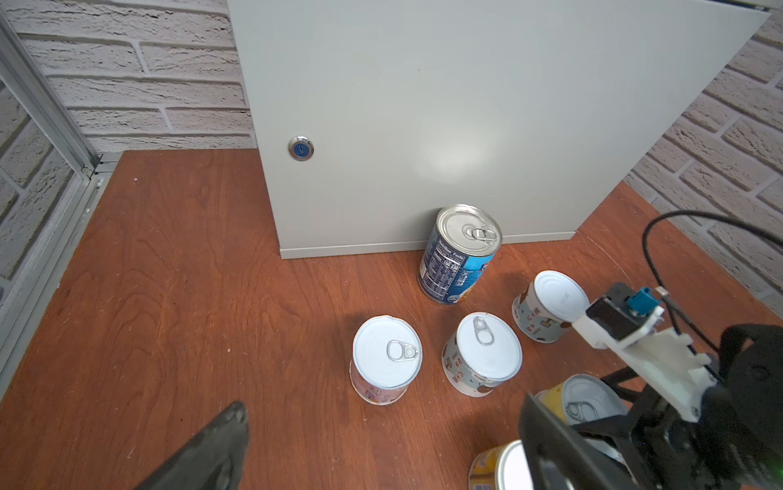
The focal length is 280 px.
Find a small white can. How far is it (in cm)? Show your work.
Position in the image: (482, 351)
Edge pixels: (446, 376), (512, 330)
Apparent span = √((512 - 446)² + (376 - 330)²) = 80 px
Actual span ≈ 9.4 cm
Distance = focal length · actual span / apparent span = 280 · 9.4 / 80 = 32.9 cm
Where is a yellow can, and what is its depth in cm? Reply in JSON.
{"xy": [498, 468], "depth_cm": 23.5}
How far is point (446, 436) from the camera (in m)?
0.309
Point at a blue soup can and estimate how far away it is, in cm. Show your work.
Position in the image: (466, 237)
Edge pixels: (427, 295), (481, 210)
Apparent span = √((481 - 427)² + (295 - 210)²) = 101 px
Actual span ≈ 13.3 cm
Distance = focal length · actual span / apparent span = 280 · 13.3 / 101 = 36.9 cm
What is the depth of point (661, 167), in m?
0.670
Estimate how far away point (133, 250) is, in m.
0.393
